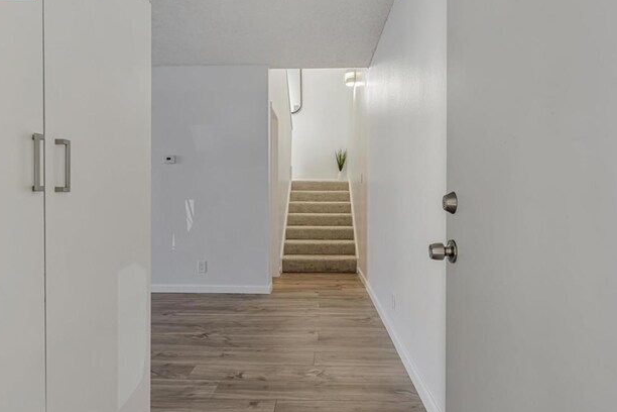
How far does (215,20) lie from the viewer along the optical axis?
313 cm

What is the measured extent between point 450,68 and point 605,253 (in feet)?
2.33

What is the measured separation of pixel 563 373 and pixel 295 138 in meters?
7.56

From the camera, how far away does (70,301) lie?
1067mm

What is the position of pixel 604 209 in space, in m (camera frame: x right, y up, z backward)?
(0.39, 0.00, -0.53)

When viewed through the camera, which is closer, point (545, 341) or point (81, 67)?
point (545, 341)

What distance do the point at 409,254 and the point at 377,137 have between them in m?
1.56

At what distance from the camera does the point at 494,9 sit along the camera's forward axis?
0.82 metres

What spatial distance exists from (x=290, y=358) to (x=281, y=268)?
2.77 m

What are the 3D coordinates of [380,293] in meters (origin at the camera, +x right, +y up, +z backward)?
(0.60, -0.72, -3.39)

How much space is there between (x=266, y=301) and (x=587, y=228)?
3.52 m

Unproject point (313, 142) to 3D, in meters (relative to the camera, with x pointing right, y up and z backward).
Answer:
(0.09, 1.22, -7.93)

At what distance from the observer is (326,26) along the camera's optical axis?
10.5 ft

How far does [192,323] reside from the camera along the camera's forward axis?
3225mm

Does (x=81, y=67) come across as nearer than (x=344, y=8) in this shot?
Yes

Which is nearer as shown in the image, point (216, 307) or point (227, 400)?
point (227, 400)

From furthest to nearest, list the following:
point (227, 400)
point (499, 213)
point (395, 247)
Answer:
point (395, 247) → point (227, 400) → point (499, 213)

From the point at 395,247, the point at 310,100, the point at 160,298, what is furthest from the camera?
the point at 310,100

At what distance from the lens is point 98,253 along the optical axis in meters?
1.19

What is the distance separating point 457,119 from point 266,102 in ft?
11.0

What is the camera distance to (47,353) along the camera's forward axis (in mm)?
995

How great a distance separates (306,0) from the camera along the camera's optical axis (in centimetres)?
278

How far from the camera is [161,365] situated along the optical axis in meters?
2.41
